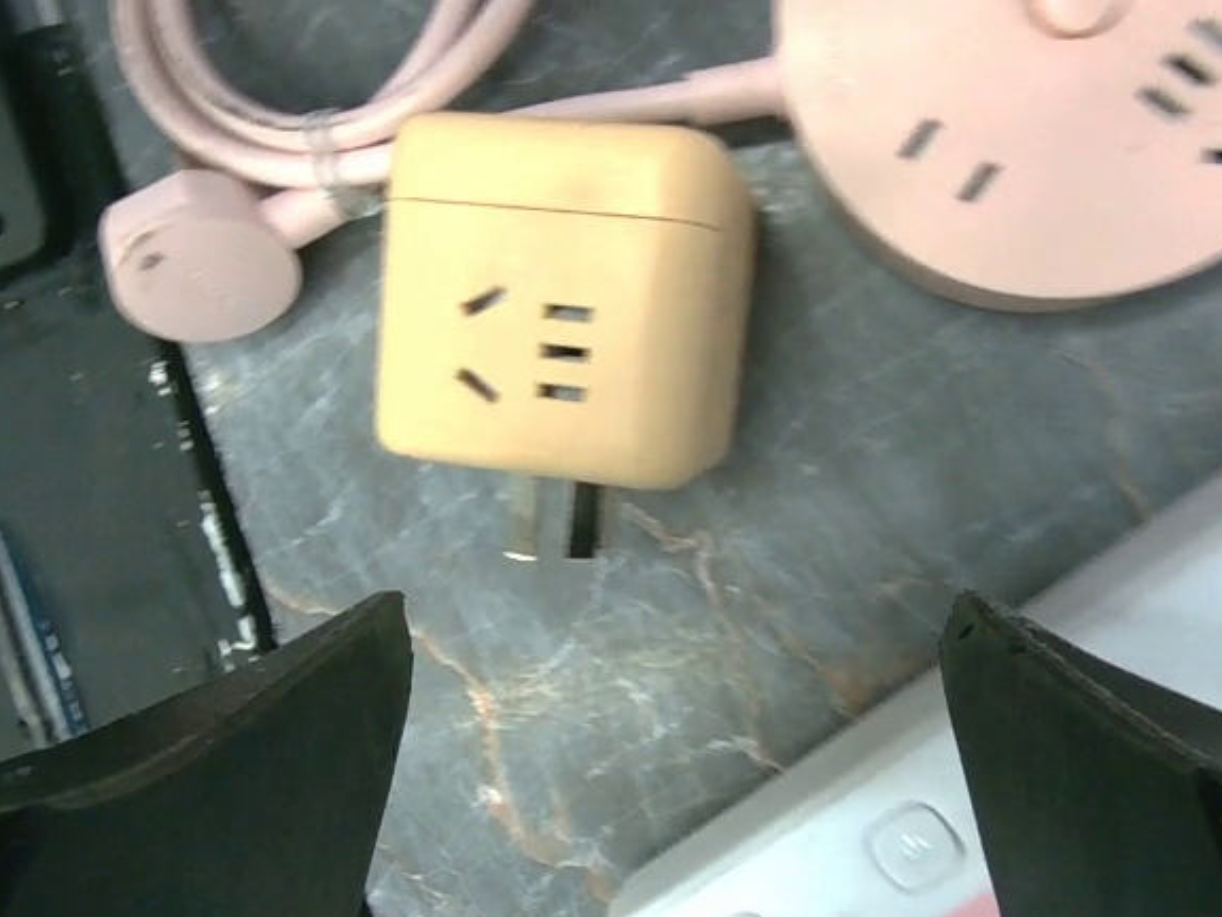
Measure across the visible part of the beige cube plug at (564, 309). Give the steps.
Physical size ≈ 5.5 cm
Opposite edges: (552, 475), (578, 124)
Size in the image = √((578 - 552)² + (475 - 124)²) = 352 px
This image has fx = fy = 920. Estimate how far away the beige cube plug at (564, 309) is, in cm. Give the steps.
Distance = focal length · physical size / size in the image = 920 · 5.5 / 352 = 14.4 cm
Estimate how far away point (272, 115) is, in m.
0.19
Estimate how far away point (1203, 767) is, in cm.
7.8
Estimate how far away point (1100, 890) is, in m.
0.09
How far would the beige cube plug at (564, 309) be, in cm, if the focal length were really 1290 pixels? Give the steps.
Distance = focal length · physical size / size in the image = 1290 · 5.5 / 352 = 20.2 cm
